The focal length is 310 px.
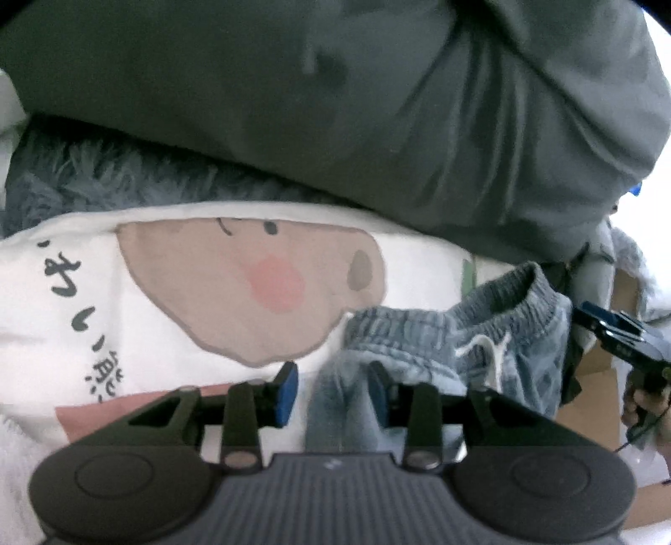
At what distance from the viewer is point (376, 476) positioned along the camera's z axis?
0.176 ft

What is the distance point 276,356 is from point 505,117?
8.88 inches

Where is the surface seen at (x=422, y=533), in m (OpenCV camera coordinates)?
(0.014, 0.039, 0.038)

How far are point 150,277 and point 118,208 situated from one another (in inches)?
2.01

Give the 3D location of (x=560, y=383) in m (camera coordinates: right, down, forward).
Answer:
(0.331, 0.134, 0.350)

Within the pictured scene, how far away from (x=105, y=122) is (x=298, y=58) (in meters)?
0.105

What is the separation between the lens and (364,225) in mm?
258

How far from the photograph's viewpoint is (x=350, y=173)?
20.1 centimetres

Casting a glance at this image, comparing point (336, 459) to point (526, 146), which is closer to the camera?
point (336, 459)

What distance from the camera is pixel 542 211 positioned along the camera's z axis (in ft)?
0.919

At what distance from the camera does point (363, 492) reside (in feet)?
0.161

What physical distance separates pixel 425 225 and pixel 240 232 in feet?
0.619

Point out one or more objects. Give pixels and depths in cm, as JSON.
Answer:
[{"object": "big dark grey duvet", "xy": [336, 105], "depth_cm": 14.0}, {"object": "shorts", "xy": [482, 344], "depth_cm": 25.9}]

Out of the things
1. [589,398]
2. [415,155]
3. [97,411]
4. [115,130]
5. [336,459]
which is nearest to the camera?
[336,459]

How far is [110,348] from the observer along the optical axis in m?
0.107

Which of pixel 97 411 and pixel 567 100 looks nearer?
pixel 97 411

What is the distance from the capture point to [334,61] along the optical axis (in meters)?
0.115

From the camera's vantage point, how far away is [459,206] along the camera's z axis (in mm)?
263
